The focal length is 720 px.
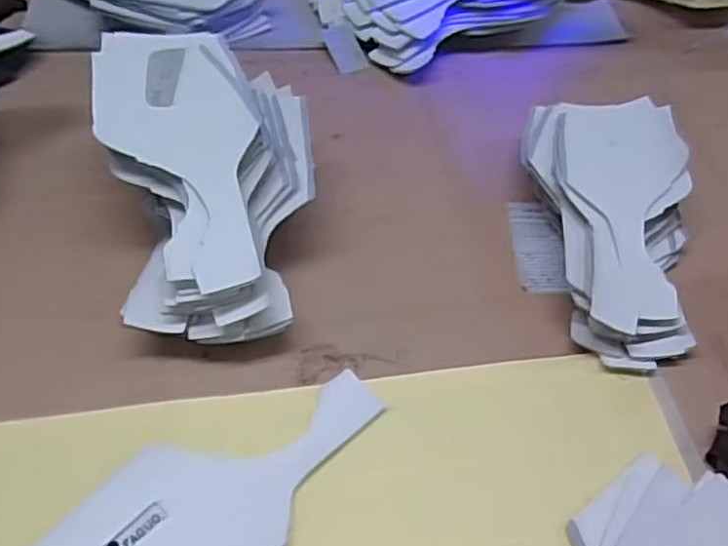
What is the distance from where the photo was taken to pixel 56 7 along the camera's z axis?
26.88 inches

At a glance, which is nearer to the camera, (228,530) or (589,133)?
(228,530)

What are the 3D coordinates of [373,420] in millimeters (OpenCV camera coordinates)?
(6, 88, 427)

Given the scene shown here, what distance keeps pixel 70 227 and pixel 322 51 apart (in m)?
0.283

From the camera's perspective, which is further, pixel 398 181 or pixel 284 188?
pixel 398 181

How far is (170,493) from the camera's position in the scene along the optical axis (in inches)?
15.60

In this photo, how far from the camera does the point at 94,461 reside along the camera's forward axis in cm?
40.5

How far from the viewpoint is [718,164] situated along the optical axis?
0.587m

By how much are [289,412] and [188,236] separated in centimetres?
11.9

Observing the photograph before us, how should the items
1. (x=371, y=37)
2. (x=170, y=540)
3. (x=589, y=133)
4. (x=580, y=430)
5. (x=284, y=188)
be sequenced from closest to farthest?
1. (x=170, y=540)
2. (x=580, y=430)
3. (x=284, y=188)
4. (x=589, y=133)
5. (x=371, y=37)

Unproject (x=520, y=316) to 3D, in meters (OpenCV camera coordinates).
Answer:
(0.105, 0.029, 0.476)

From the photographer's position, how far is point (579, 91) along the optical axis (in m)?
0.645

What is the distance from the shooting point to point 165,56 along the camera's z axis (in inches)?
19.41

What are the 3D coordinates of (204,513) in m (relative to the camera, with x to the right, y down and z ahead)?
(-0.085, 0.128, 0.391)

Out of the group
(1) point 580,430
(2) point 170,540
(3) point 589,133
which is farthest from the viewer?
(3) point 589,133

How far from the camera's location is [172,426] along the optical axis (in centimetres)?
42.1

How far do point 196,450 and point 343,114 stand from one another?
318 millimetres

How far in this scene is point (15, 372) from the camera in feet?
1.521

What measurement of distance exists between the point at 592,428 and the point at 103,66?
386 millimetres

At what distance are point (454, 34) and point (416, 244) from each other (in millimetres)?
253

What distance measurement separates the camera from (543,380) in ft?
1.459

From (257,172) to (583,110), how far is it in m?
0.258

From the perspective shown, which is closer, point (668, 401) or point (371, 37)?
point (668, 401)
